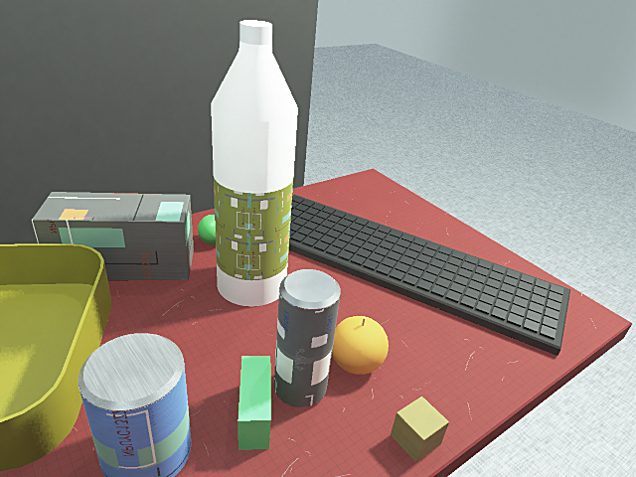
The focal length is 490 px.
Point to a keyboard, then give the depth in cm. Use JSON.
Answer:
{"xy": [432, 273], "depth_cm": 65.0}

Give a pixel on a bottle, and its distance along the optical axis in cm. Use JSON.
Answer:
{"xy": [252, 171], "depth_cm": 49.1}

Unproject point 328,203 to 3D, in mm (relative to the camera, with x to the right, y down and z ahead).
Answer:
(18, -59, 821)

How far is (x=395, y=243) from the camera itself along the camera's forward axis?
705 mm

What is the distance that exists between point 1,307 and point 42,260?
6.5 centimetres

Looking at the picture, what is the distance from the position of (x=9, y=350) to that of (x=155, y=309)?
0.148 metres

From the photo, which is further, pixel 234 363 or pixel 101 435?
pixel 234 363

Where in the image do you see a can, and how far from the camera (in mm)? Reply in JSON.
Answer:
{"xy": [137, 405], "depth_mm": 336}

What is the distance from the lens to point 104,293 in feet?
1.766

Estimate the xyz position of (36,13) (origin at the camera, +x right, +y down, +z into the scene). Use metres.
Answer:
(-0.411, -0.328, 0.710)

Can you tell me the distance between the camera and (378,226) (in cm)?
73.9

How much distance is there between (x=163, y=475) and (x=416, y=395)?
0.826 ft

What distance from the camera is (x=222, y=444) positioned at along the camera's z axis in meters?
0.434

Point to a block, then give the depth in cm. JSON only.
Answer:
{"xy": [254, 403], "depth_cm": 42.4}

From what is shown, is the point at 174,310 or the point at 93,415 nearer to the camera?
the point at 93,415

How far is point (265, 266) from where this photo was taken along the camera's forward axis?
0.562 meters

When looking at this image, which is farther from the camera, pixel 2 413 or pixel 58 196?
pixel 58 196

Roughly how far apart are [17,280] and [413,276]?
48.7cm

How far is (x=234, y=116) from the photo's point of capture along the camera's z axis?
0.463m

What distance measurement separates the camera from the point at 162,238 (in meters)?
0.581

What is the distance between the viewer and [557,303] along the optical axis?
61.8 centimetres
